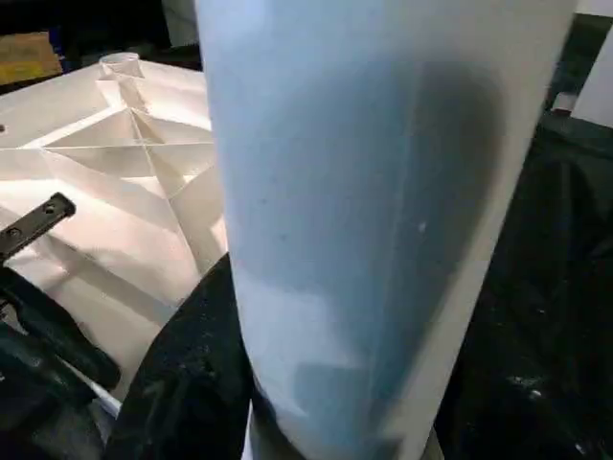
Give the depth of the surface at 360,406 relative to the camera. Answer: 0.063 metres
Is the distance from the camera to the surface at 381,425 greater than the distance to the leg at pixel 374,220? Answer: Yep
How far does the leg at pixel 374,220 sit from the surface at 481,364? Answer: 0.038 metres
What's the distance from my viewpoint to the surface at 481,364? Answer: 0.065 metres
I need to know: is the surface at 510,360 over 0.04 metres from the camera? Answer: Yep
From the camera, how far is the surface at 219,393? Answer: 0.064 metres
